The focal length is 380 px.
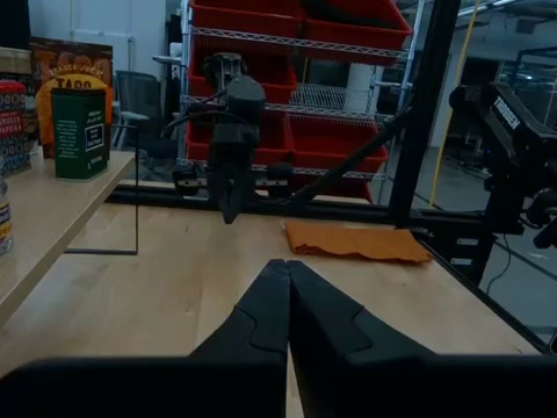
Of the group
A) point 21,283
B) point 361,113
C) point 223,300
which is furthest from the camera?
point 361,113

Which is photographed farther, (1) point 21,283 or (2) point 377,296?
(2) point 377,296

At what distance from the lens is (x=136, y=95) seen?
3621 mm

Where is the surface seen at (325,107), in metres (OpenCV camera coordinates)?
(0.298, -0.652, 2.452)

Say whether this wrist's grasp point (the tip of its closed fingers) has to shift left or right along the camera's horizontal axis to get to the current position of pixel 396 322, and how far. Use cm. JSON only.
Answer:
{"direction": "right", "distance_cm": 13.9}

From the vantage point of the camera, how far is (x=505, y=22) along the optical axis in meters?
4.557

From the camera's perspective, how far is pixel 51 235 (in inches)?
9.04

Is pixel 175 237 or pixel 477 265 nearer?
pixel 175 237

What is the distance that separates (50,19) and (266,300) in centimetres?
494.7

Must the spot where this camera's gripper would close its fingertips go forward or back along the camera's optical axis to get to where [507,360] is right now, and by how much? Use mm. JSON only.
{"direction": "back", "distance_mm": 73}

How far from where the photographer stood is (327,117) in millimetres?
2308

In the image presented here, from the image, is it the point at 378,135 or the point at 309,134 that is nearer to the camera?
the point at 378,135

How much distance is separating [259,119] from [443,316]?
38.3cm

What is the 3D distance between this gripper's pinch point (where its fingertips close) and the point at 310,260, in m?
0.493

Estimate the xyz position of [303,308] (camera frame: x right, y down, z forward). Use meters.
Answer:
(0.005, 0.021, 0.080)

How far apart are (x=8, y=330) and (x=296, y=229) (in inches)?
18.20

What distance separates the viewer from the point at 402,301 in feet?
1.676

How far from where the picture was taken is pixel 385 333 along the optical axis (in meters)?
0.065

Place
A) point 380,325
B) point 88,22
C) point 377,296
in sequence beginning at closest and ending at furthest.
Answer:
point 380,325 → point 377,296 → point 88,22

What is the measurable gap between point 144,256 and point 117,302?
0.125 m

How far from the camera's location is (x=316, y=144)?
233.0cm

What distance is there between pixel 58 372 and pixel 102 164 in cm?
38.2

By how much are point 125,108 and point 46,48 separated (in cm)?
352.0

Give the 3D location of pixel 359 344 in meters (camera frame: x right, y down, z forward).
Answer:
(0.013, 0.022, 0.061)

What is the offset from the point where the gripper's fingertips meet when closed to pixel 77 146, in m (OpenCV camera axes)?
(-0.186, -0.077, 0.220)

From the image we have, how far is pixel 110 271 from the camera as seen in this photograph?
0.485 metres

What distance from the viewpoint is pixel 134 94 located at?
11.873ft
